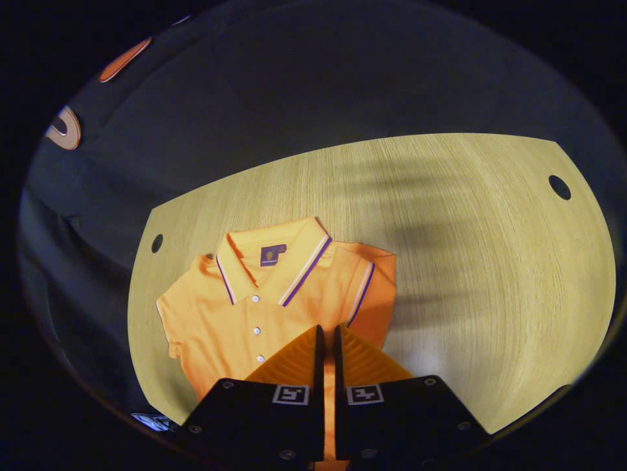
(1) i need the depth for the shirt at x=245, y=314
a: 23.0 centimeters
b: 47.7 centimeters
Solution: a
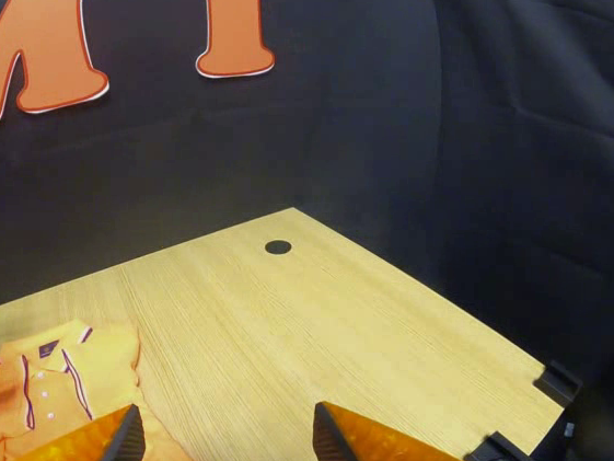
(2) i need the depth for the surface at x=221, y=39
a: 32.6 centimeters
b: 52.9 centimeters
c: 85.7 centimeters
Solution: b
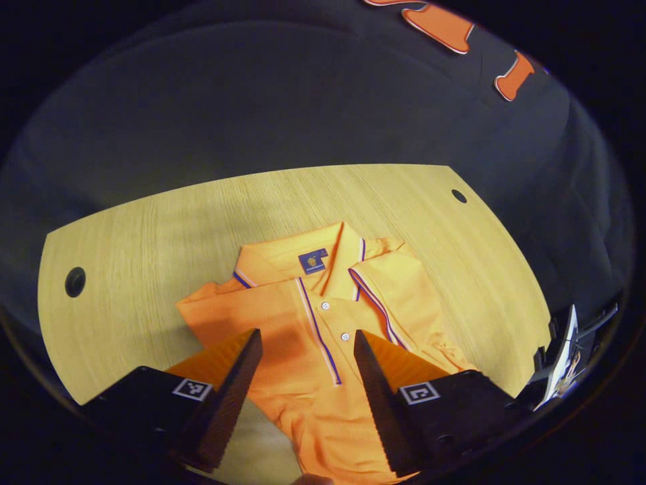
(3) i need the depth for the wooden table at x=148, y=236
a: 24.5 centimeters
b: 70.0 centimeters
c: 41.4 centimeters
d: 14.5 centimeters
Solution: a
